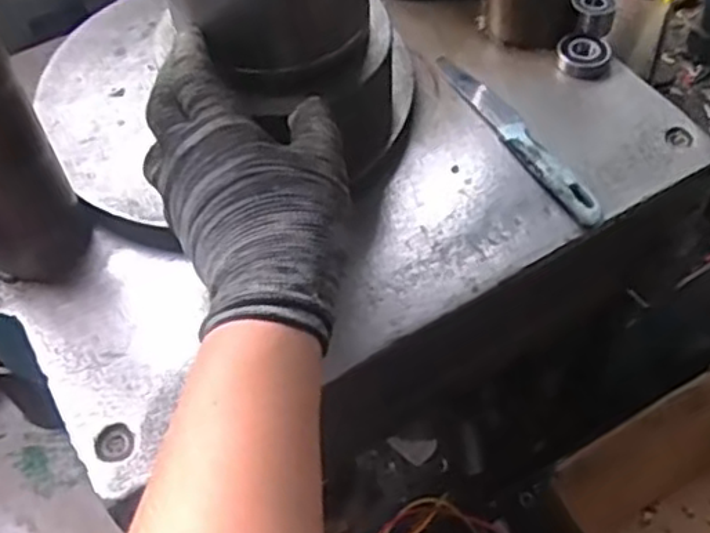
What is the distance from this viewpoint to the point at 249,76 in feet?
1.515

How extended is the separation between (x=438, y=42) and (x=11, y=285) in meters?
0.358

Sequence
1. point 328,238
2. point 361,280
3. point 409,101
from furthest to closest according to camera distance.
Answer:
point 409,101, point 361,280, point 328,238

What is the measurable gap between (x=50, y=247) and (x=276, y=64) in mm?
177

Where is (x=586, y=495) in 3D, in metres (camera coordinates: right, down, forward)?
(0.224, 0.221, 0.771)

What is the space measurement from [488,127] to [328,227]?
227 mm

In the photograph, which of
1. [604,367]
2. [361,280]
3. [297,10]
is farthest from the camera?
[604,367]

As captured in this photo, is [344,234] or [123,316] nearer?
[344,234]

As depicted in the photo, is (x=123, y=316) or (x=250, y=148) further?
(x=123, y=316)

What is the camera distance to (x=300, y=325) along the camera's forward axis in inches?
14.27

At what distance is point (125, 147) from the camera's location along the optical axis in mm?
545

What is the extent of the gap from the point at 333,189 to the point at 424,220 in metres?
0.142

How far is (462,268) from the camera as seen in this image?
500mm

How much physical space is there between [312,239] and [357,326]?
0.116 metres

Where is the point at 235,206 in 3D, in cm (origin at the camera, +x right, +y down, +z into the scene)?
(-5.7, -2.9, 38.5)

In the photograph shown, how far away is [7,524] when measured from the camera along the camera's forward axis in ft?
2.895

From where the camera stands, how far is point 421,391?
2.753ft

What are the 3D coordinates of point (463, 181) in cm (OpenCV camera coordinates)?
(7.4, -5.8, 54.2)

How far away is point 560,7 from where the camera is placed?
1.965 ft

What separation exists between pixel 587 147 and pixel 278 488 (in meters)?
0.356

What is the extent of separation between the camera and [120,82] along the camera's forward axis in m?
0.576

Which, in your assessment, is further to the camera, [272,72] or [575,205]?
[575,205]

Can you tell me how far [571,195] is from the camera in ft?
1.698
